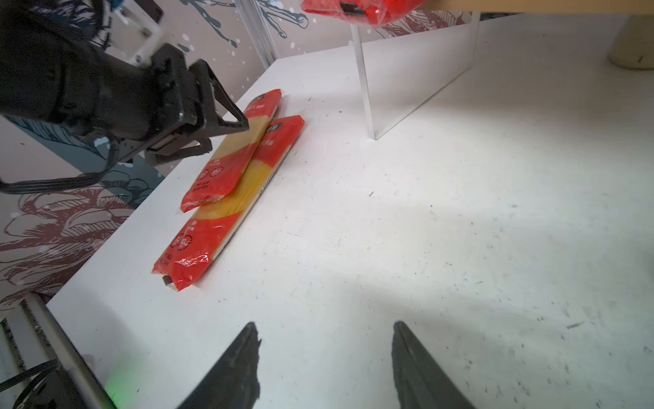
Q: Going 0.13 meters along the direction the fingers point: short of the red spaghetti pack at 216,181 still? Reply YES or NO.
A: YES
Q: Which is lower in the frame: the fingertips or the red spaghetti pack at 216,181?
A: the fingertips
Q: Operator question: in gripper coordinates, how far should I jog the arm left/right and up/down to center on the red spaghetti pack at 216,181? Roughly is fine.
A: 0.15 meters to the left, 0.03 meters down
